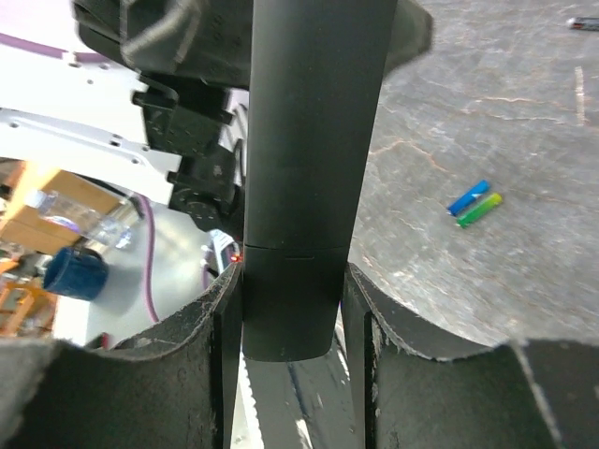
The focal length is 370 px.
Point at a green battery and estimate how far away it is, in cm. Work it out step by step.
Pixel: (493, 200)
Endpoints: (459, 225), (500, 196)
Span in the image = √((500 - 459)² + (225 - 196)²) = 50 px
Physical span ≈ 4.3 cm
Depth = focal length × physical span / span in the image = 370 × 4.3 / 50 = 31.8 cm
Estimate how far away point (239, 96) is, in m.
0.69
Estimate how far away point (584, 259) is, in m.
0.27
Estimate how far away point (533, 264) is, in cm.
29.2
